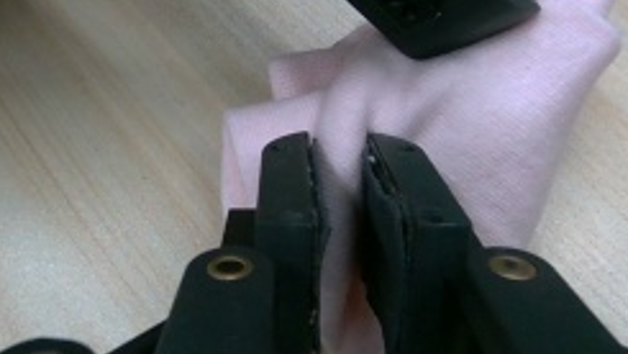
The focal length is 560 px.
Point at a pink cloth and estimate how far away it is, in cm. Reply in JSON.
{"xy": [483, 103], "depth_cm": 8.9}
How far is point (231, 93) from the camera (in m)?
0.14
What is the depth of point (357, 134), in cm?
9.0
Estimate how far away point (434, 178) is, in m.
0.08
